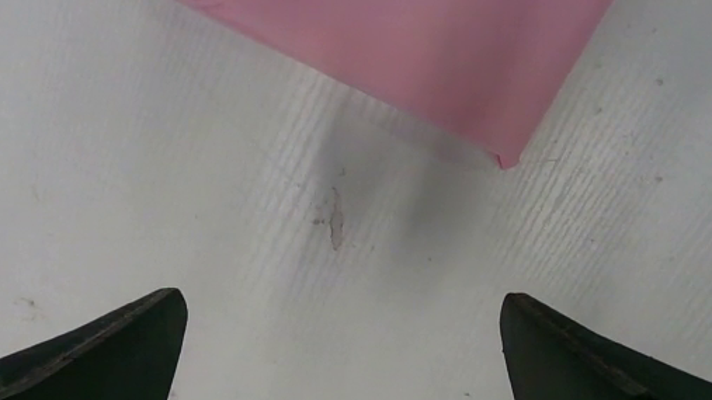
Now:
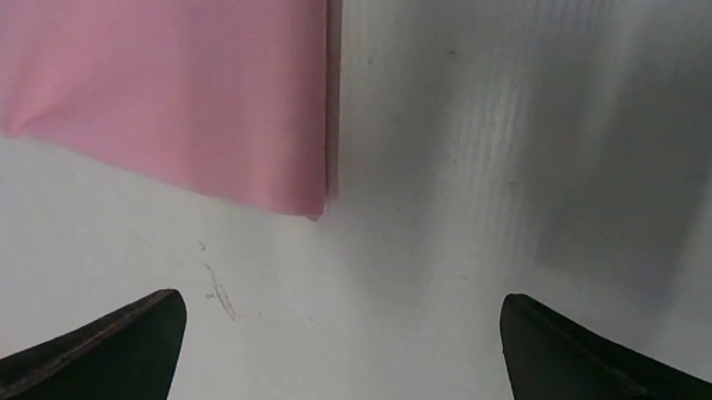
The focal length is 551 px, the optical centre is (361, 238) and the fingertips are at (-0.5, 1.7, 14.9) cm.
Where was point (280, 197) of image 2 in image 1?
[505, 133]
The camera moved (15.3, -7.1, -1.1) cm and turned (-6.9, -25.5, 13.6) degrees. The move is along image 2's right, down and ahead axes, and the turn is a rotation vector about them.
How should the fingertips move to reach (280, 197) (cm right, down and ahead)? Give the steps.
In image 1: (505, 133)
Lens distortion: small
Without the rotation = (505, 133) rotated by (6.9, 25.5, -13.6) degrees = (785, -51)
Disparity in x = 785 - 280 = 505 px
Pixels from centre = 785 - 361 = 424 px
Depth = (focal length · move right - pixels from centre · move ahead) / disparity = (551 · 15.3 - 424 · (-1.1)) / 505 = (8430.3 - (-466.4)) / 505 = 8896.7 / 505 = 17.6 cm
Right of the camera = (x - centre x) · depth / focal length = (280 - 361) · 17.6 / 551 = -2.6 cm
Down from the camera = (y - centre y) · depth / focal length = (197 - 238) · 17.6 / 551 = -1.3 cm
Offset = (right, down, depth) - fingertips = (-2.6, -1.3, 17.6) - (-0.5, 1.7, 14.9) = (-2.1, -3.0, 2.7) cm
Between the fingers? no
